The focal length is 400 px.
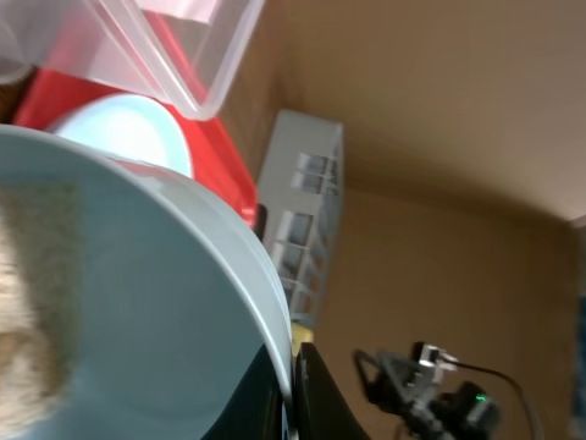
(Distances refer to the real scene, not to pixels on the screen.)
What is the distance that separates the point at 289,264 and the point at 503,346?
2.438 ft

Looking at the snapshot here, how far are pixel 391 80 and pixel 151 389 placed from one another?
656mm

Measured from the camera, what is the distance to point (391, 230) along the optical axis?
1.11 metres

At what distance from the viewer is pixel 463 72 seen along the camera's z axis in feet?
2.04

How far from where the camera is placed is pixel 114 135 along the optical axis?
0.24m

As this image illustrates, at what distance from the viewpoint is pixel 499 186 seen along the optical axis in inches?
36.56

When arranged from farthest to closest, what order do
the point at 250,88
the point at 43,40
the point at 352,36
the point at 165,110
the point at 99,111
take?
the point at 352,36, the point at 250,88, the point at 165,110, the point at 99,111, the point at 43,40

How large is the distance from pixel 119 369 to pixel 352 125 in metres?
0.77

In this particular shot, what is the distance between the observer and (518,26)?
0.51 m

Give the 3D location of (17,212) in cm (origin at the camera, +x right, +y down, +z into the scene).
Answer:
(-7.5, -0.2, 10.7)

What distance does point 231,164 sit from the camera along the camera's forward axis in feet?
1.50

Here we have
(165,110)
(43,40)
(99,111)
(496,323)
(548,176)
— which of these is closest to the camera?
(43,40)

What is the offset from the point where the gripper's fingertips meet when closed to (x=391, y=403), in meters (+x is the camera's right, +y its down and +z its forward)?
(0.148, 0.240, 0.493)

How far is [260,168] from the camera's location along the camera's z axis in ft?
1.96

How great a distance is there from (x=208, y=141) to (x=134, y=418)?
0.30 metres

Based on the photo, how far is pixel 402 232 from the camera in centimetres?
110.6

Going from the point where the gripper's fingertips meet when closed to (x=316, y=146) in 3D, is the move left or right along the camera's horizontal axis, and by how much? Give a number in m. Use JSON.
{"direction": "right", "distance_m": 0.038}

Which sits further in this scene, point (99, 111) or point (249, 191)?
point (249, 191)

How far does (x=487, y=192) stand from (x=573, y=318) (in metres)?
0.41

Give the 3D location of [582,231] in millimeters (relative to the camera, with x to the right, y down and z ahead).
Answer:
(773, 31, 1050)

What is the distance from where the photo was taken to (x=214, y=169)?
1.400ft

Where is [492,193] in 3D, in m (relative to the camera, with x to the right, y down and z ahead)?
(0.490, -0.064, 0.971)

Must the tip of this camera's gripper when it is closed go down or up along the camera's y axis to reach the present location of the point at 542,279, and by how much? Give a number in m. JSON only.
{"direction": "down", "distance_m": 0.122}

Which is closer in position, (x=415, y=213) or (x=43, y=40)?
(x=43, y=40)

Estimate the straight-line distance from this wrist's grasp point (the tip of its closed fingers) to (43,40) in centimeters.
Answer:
16.7

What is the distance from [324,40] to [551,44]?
1.041 ft
